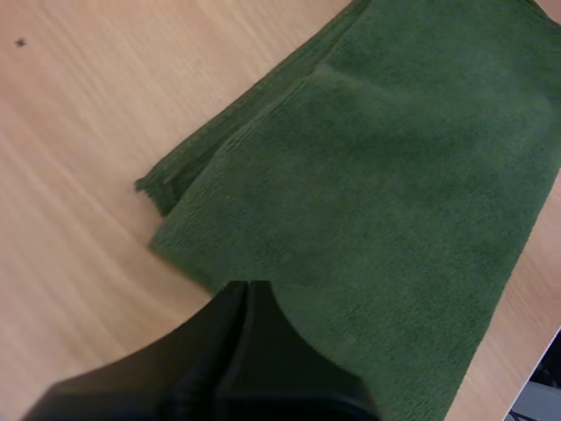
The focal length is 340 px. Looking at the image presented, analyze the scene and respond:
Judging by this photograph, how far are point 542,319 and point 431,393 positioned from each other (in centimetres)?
12.4

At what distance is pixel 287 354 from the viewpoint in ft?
0.221

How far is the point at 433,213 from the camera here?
21.9cm

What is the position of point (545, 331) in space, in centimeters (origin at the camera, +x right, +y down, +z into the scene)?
(19.2, 9.1, 25.1)

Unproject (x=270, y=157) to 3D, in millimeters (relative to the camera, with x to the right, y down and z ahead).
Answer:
(-9, -28, 186)

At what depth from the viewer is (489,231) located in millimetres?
232

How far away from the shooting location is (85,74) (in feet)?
0.559

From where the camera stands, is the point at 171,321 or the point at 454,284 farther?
the point at 454,284

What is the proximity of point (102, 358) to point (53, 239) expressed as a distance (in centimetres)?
5.8

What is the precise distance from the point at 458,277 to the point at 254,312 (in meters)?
0.173

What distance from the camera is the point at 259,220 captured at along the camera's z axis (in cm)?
18.0

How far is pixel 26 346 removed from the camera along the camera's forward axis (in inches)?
5.60

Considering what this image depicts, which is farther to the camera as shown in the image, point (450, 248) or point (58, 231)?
point (450, 248)

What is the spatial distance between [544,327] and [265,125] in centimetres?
25.2

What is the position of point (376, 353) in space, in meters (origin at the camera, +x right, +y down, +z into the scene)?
(0.049, 0.080, 0.186)

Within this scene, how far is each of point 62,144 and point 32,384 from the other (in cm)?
10.6

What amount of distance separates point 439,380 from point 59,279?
8.20 inches

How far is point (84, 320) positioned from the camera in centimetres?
15.1

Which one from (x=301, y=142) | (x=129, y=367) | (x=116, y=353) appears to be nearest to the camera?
(x=129, y=367)

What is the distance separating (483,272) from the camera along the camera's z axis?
8.84 inches

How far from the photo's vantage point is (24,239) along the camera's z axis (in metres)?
0.149

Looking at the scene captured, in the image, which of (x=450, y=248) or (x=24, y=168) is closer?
(x=24, y=168)

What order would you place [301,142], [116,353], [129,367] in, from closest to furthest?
1. [129,367]
2. [116,353]
3. [301,142]
